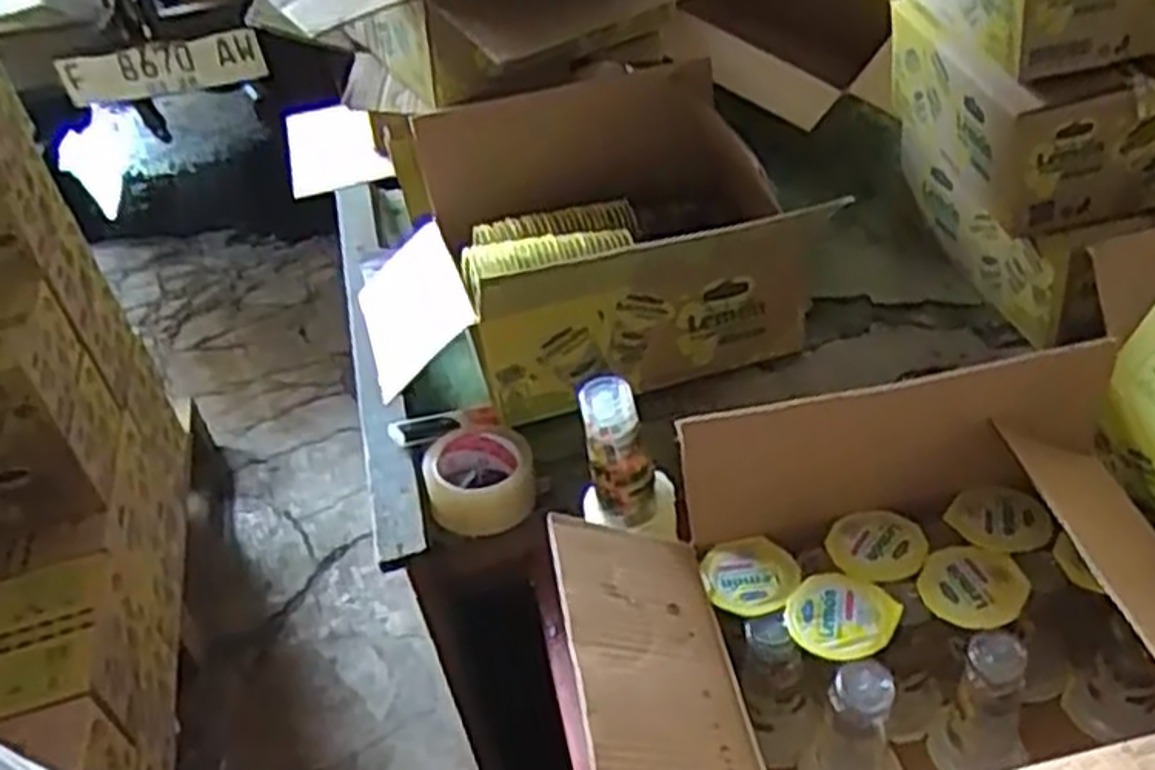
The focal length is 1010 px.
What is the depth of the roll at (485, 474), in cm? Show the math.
Opposite edges: (424, 482), (536, 482)
True size ≈ 10.6 cm
Apparent size = 536 - 424 = 112 px
Distance from the camera = focal length × true size / apparent size = 1010 × 10.6 / 112 = 95.6 cm
